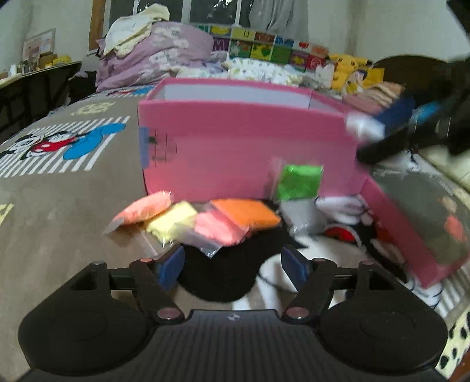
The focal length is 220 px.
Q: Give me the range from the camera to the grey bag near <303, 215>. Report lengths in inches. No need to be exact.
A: 8
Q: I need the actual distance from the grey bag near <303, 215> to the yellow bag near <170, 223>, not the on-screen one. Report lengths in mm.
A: 127
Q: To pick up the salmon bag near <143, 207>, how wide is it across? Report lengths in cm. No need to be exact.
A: 2
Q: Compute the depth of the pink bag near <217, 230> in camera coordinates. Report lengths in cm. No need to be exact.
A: 17
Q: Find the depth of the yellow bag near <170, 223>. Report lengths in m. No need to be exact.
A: 0.19
